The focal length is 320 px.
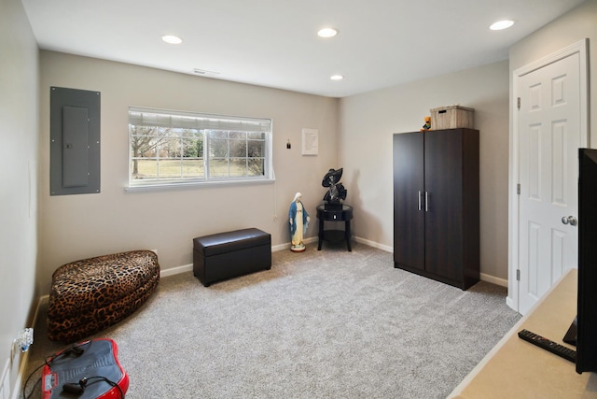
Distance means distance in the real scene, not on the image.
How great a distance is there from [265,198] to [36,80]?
108 inches

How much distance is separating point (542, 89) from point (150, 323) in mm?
3648

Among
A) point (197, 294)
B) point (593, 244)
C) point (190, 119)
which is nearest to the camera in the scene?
point (593, 244)

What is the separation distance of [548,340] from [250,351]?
1.83 meters

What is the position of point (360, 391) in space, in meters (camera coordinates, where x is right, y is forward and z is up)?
(0.36, 1.89, -1.12)

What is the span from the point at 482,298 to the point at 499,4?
251 cm

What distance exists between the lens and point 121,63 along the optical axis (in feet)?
11.0

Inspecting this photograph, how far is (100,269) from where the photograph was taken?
9.25ft

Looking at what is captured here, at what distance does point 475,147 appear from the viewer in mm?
3473

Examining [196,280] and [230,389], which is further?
[196,280]

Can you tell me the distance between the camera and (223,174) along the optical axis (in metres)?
4.32

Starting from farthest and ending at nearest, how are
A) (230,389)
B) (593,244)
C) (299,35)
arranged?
(299,35) → (230,389) → (593,244)

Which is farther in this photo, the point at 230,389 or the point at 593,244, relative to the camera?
the point at 230,389

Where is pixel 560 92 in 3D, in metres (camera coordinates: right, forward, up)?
(1.88, 2.32, 0.77)

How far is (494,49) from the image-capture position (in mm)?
3029

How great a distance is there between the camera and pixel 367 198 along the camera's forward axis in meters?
5.02

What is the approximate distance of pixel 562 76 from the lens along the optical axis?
2.29 metres

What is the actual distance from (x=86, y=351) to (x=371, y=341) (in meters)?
1.98

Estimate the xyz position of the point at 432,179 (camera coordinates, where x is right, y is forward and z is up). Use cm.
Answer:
(148, 356, 22)

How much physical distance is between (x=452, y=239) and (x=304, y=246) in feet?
6.91

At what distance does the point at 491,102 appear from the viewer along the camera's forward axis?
3.44 metres

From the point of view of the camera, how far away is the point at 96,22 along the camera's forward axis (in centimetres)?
242

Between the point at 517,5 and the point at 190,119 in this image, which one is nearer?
the point at 517,5
